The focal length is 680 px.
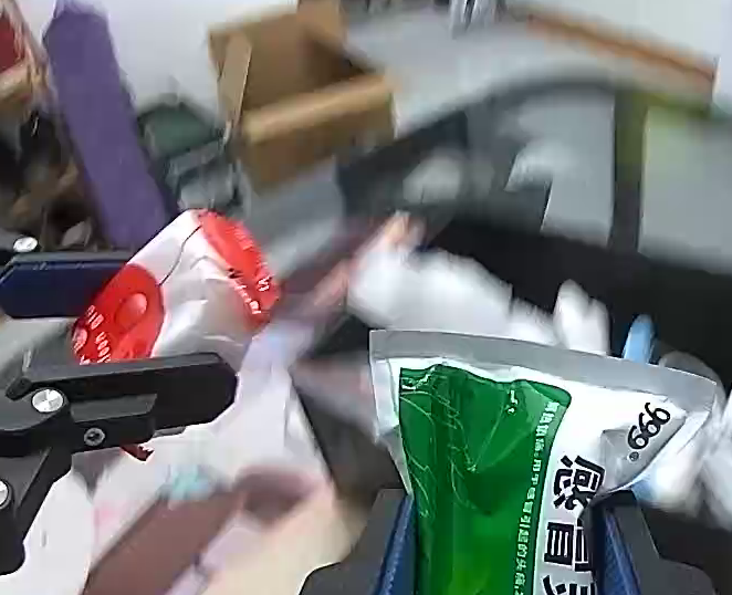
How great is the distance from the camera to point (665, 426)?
4.12 inches

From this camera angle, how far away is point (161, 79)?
1.507 metres

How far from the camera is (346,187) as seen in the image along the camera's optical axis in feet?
1.789

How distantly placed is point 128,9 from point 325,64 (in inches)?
19.22

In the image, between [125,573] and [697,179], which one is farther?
[697,179]

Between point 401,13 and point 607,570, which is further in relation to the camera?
point 401,13

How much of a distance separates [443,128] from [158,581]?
45.9 cm

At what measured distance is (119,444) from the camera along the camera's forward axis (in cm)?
14.2

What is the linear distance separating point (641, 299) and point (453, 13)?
7.702 feet

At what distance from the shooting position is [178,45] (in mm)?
1490

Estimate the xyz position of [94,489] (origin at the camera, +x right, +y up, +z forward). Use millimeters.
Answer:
(-136, -89, 305)

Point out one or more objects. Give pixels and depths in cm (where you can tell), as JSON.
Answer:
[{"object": "cardboard box", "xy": [297, 90]}, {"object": "black box", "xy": [718, 289], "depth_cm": 23.9}]

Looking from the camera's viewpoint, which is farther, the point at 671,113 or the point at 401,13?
the point at 401,13

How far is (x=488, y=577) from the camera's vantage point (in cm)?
10.8

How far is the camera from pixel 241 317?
0.517ft

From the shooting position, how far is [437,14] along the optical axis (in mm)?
2412

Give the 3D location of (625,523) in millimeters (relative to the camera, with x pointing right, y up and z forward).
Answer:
(40, -36, 97)

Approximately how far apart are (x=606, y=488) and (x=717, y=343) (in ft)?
0.611
